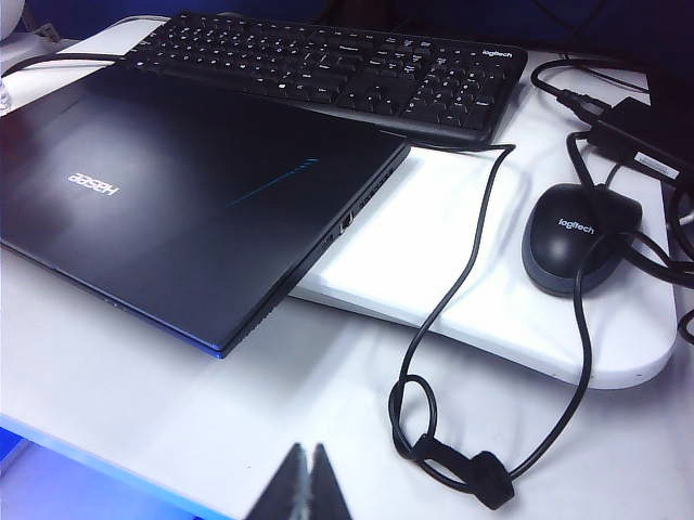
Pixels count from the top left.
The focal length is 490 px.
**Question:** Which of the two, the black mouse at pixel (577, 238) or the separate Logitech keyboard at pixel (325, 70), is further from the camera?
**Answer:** That would be the separate Logitech keyboard.

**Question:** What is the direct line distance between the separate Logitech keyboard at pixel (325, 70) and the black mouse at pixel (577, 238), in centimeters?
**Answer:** Approximately 32 centimeters.

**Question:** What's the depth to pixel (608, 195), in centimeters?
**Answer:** Around 32 centimeters.

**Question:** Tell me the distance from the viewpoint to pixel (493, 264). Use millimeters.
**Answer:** It's 320 millimeters away.

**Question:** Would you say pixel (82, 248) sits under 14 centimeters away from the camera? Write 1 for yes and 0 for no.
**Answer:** 0

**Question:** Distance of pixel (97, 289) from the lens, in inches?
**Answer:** 11 inches, roughly.

